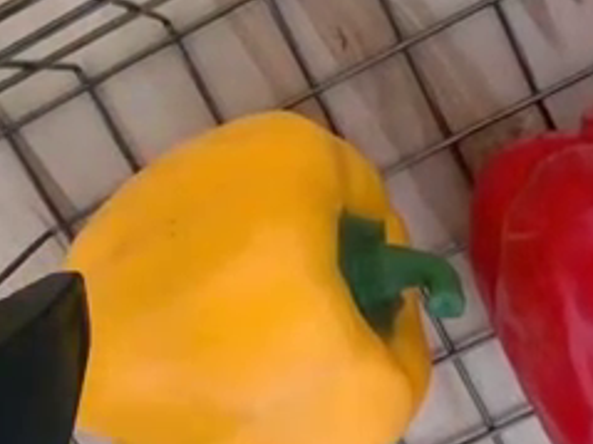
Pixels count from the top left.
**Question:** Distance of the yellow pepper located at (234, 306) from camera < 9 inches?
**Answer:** Yes

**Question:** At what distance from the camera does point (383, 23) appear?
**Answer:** 8.0 inches

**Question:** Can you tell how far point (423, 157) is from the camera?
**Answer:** 8.4 inches

